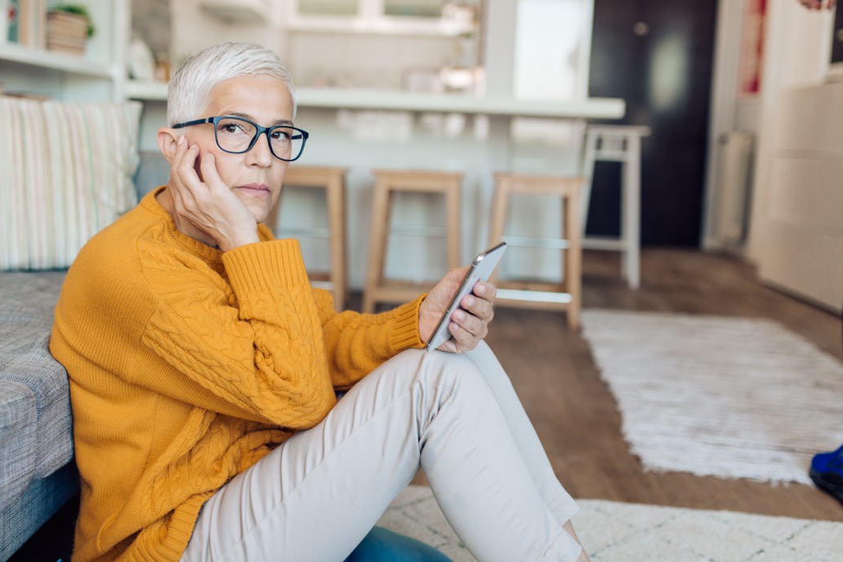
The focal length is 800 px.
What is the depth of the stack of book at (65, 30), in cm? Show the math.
Edges: (67, 12), (67, 53)
Physical size ≈ 16.0 cm
Size in pixels = 53 - 12 = 41 px
Depth = focal length · physical size / size in pixels = 800 · 16.0 / 41 = 312.2 cm
